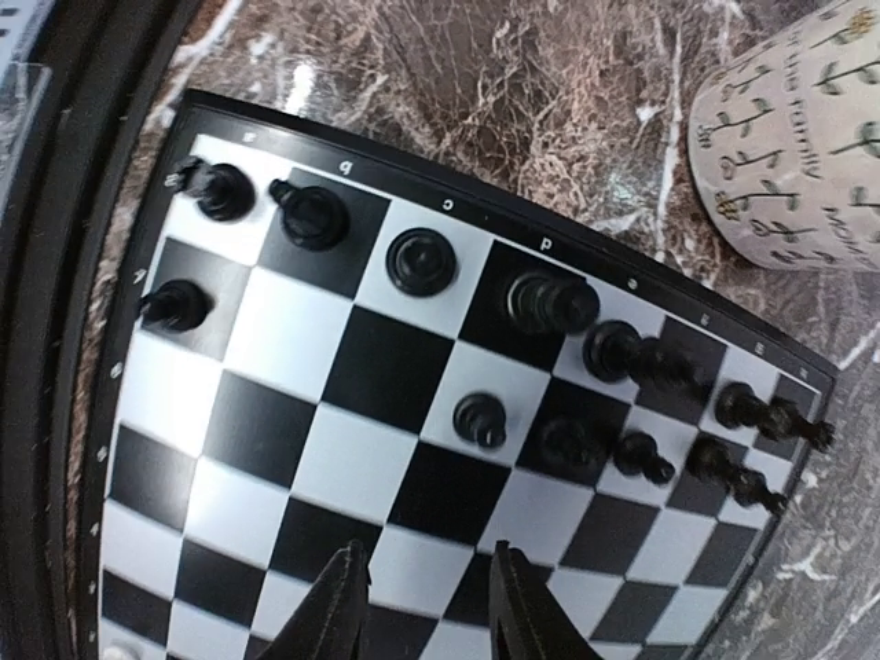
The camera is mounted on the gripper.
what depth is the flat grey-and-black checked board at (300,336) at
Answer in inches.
Depth: 5 in.
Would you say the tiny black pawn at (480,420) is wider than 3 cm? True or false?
false
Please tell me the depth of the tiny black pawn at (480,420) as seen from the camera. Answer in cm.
About 14 cm from the camera.
